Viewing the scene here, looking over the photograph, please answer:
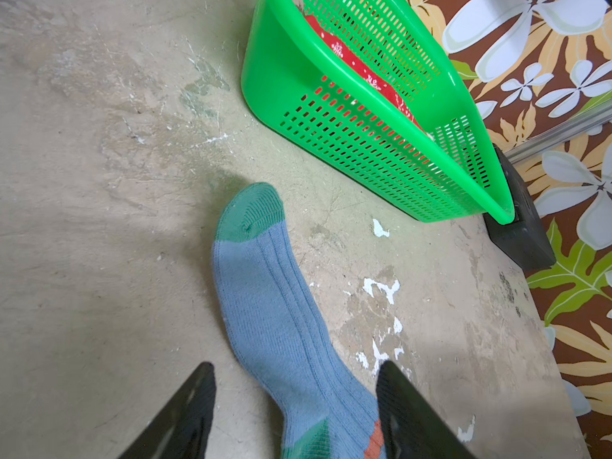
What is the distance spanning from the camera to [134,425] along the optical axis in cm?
12.4

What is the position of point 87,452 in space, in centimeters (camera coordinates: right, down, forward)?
(-9.0, 8.6, 11.2)

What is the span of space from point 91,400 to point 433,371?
28.6cm

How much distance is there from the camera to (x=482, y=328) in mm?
398

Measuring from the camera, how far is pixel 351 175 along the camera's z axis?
292mm

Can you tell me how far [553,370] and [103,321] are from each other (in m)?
0.736

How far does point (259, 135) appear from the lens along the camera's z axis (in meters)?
0.239

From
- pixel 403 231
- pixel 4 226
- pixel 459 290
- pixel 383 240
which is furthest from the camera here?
pixel 459 290

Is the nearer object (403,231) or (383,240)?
(383,240)

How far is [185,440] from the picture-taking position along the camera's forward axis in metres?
0.071

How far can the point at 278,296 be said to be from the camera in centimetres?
17.9

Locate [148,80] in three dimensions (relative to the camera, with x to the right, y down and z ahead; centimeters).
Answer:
(-11.1, -9.8, 18.7)

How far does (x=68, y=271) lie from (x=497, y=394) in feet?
1.502

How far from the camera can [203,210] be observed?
18.1cm

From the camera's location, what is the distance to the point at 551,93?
611 mm

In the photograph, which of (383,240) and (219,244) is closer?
(219,244)

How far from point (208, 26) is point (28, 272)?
234 millimetres

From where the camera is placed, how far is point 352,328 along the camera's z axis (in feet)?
0.761

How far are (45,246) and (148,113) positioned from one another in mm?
98

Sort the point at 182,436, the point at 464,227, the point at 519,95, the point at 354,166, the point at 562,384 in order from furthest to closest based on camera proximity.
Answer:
the point at 519,95, the point at 562,384, the point at 464,227, the point at 354,166, the point at 182,436

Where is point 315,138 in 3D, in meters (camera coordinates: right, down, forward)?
(0.009, -0.077, 0.243)

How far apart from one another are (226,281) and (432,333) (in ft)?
0.817

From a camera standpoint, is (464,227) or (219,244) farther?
(464,227)
